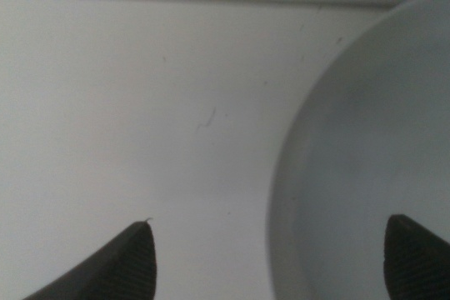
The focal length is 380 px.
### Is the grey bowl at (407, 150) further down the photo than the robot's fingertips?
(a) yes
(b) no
b

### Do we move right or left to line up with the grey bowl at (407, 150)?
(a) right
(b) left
a

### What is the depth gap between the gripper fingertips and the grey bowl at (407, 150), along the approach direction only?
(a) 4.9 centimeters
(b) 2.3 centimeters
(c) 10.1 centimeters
a

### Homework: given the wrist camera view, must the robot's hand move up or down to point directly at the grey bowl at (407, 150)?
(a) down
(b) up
b

